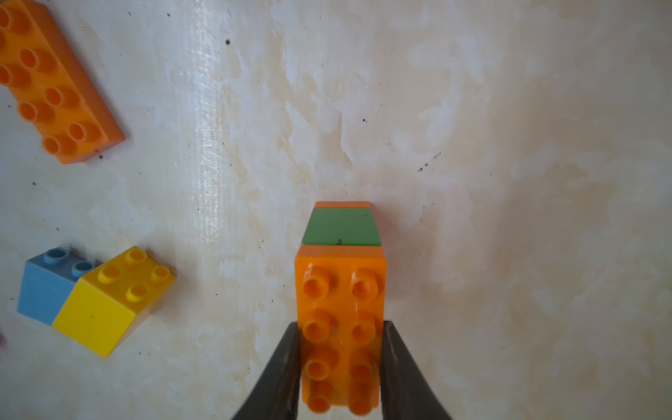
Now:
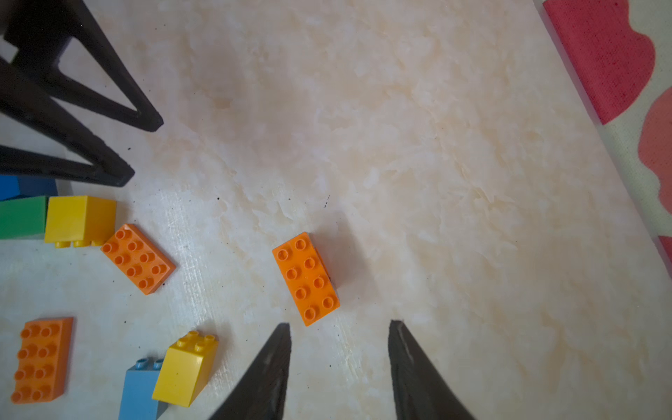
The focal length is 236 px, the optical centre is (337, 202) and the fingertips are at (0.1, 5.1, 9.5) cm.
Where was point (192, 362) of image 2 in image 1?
[119, 311]
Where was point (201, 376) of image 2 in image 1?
[132, 325]
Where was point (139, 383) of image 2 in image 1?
[45, 285]
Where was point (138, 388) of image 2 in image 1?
[44, 291]
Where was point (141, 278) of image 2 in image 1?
[50, 134]
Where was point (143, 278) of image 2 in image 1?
[53, 135]
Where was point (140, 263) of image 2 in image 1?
[47, 102]
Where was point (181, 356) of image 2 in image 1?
[103, 299]
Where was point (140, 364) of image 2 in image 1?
[49, 259]
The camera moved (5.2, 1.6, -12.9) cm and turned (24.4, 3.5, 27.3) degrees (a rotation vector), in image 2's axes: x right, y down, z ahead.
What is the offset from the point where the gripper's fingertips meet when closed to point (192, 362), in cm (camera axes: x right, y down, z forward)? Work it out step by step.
Same point in image 1: (119, 311)
Lens distortion: small
Without the rotation = (119, 311) rotated by (-24.4, -3.5, -27.3) degrees = (110, 674)
Disparity in y = 674 - 362 = 312 px
Pixels from centre = 674 - 202 = 472 px
Depth = (focal length · move down - pixels from centre · move ahead) / disparity = (236 · 1.6 - 472 · (-12.9)) / 312 = (377.6 - (-6088.8)) / 312 = 6466.4 / 312 = 20.7 cm
Right of the camera ≈ -12.8 cm
Down from the camera ≈ 13.1 cm
Offset = (right, down, depth) - fingertips = (-12.8, 13.1, 20.7) - (0.1, 5.1, 9.5) = (-12.9, 8.0, 11.2) cm
Would closing now pinch that exact spot? no
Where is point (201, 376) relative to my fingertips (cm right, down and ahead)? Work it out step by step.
Same point in image 1: (132, 325)
Lens distortion: small
Without the rotation = (132, 325) rotated by (-24.4, -3.5, -27.3) degrees = (135, 695)
Disparity in y = 695 - 376 = 319 px
Pixels from centre = 695 - 202 = 493 px
Depth = (focal length · move down - pixels from centre · move ahead) / disparity = (236 · 1.6 - 493 · (-12.9)) / 319 = (377.6 - (-6359.7)) / 319 = 6737.3 / 319 = 21.1 cm
Right of the camera ≈ -12.2 cm
Down from the camera ≈ 14.6 cm
Offset = (right, down, depth) - fingertips = (-12.2, 14.6, 21.1) - (0.1, 5.1, 9.5) = (-12.3, 9.5, 11.6) cm
Would closing now pinch that exact spot? no
